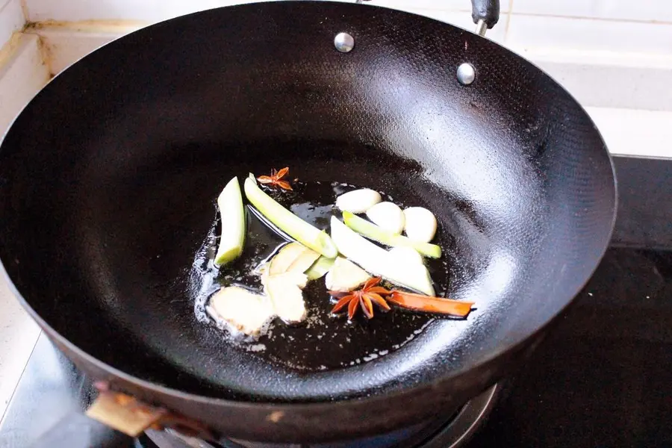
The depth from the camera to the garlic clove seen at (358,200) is 20.6 inches.
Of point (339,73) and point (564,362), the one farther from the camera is point (339,73).
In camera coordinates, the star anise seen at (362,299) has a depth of 18.3 inches.
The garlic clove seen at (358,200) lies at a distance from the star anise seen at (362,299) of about 2.9 inches.
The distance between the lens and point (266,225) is 20.3 inches.
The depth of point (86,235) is 18.9 inches.
